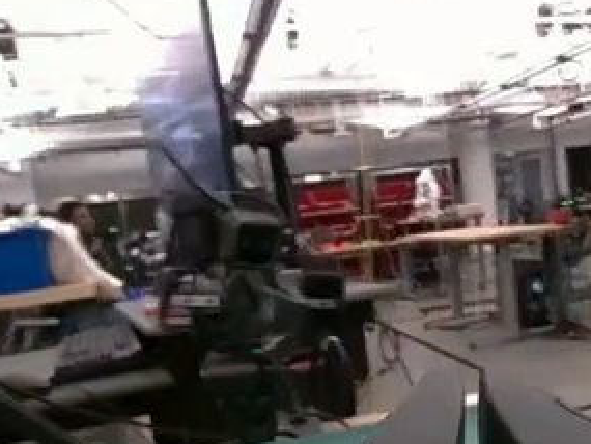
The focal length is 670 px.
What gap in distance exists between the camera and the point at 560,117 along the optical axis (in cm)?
472.1

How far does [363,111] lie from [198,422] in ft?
12.99

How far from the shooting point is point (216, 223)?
0.69 metres

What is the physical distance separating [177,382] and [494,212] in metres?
4.00

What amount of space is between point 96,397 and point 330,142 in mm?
3857

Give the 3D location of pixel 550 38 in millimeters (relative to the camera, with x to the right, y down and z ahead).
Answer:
(1831, -1318, 4697)

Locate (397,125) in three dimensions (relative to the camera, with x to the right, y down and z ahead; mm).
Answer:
(741, -684, 4815)

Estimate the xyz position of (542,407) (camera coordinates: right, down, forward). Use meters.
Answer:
(0.031, 0.023, 0.080)

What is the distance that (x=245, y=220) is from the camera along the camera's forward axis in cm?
66.5

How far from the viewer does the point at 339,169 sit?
4.83m

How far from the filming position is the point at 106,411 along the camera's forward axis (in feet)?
3.61

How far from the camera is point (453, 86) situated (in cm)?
477.5

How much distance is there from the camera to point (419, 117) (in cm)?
480.7

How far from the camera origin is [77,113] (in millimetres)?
4775

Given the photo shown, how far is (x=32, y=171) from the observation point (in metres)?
4.79
